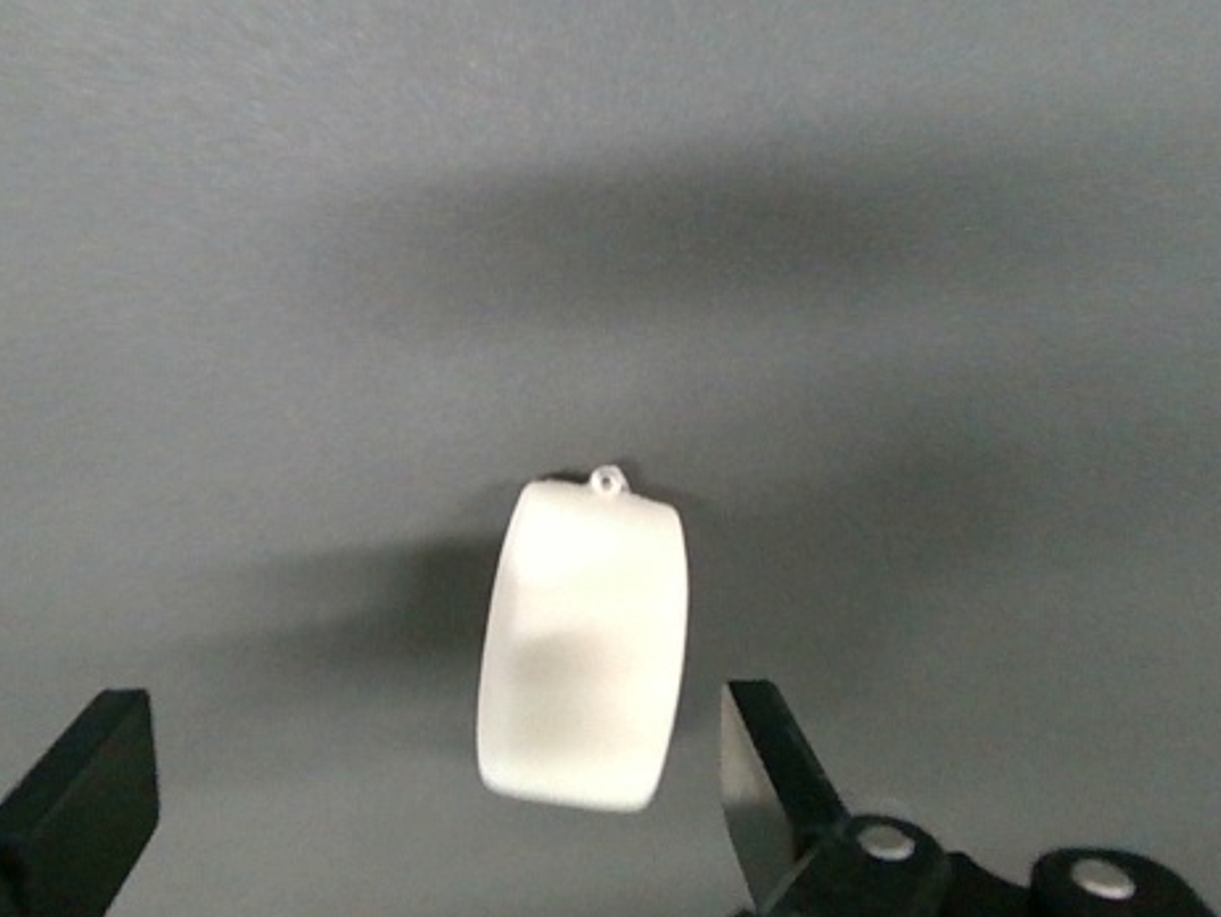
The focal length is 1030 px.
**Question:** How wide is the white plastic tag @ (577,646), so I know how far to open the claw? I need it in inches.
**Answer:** Something like 1.5 in.

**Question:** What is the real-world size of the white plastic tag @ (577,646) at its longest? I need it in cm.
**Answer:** I make the white plastic tag @ (577,646) about 6.6 cm.

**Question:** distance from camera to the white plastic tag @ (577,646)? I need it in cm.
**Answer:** I'd say 19.3 cm.

